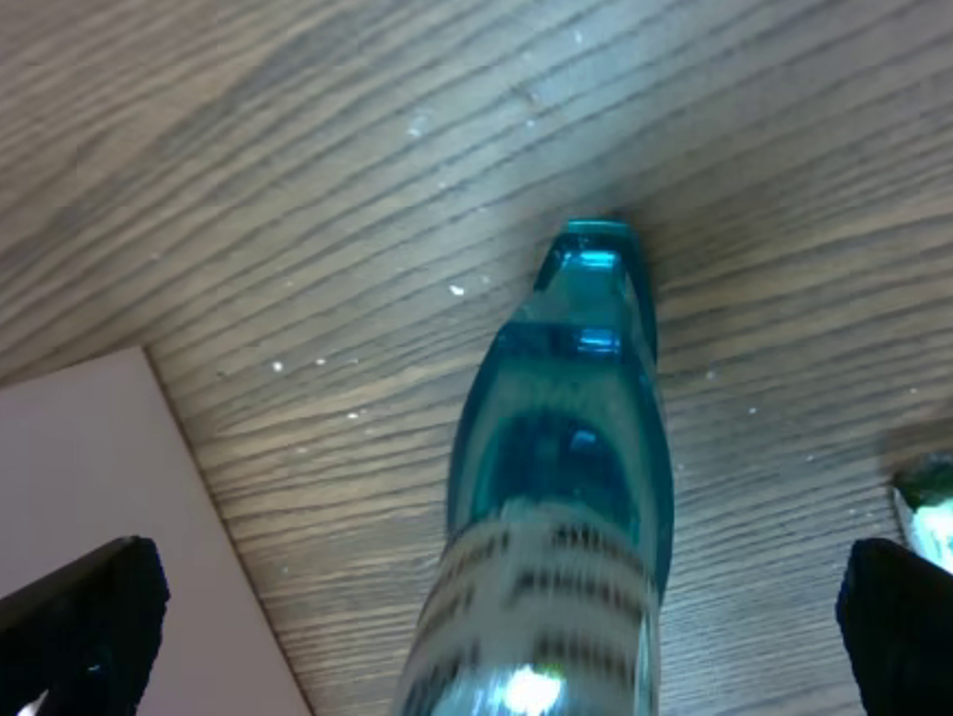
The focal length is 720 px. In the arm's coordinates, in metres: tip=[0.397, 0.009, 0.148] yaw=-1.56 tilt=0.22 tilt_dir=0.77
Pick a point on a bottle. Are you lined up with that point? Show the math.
Bottle: pixel (534, 642)
Where the gripper would land: (490, 579)
Gap right in the picture ≈ 0.007 m
Gap up in the picture ≈ 0.004 m
Picture right, in the arm's axes = (cos(yaw), sin(yaw)) = (cos(-1.56), sin(-1.56)) = (0.011, -1.000)
Picture up, in the arm's axes = (-sin(yaw), cos(yaw)) = (1.000, 0.011)
Move = gap right · picture right + gap up · picture up = 0.007 · (0.011, -1.000) + 0.004 · (1.000, 0.011) = (0.004, -0.007) m
Target = tip + move = (0.397, 0.009) + (0.004, -0.007) = (0.401, 0.002) m
Length of the move = √(0.004² + (-0.007)²) = 0.008 m
Lined up (within 0.02 m)? 0.008 < 0.02, so yes
